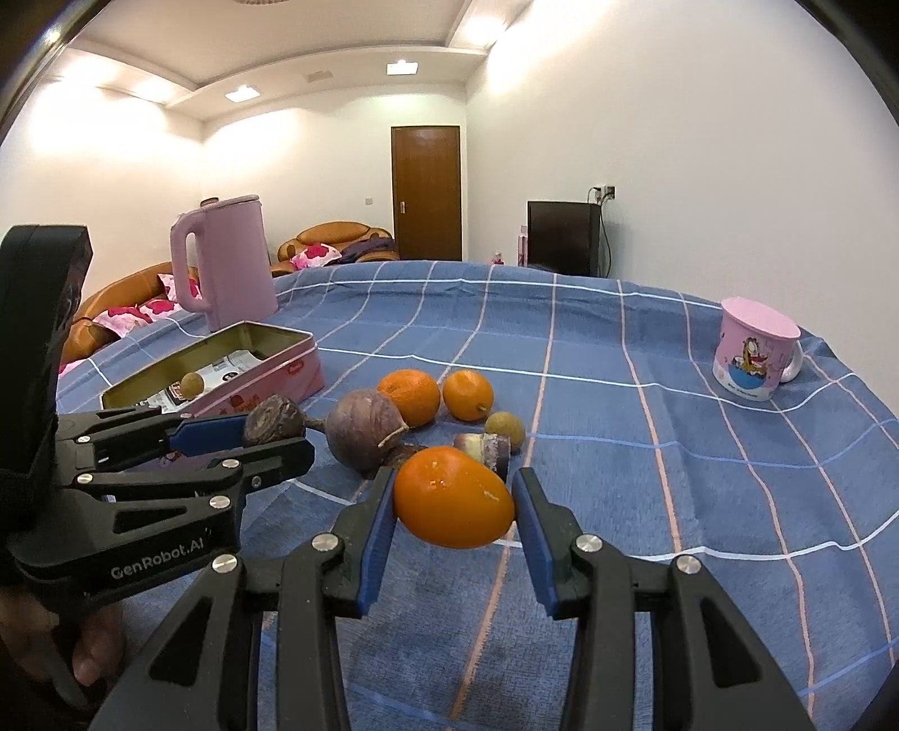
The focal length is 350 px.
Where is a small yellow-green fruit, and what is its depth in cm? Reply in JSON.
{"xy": [500, 422], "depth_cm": 21.2}
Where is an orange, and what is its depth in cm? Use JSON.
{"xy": [450, 501], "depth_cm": 10.0}
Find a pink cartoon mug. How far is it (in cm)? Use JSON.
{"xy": [738, 369], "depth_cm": 26.1}
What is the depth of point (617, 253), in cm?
145.7
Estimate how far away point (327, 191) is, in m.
3.590
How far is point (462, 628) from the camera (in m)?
0.116
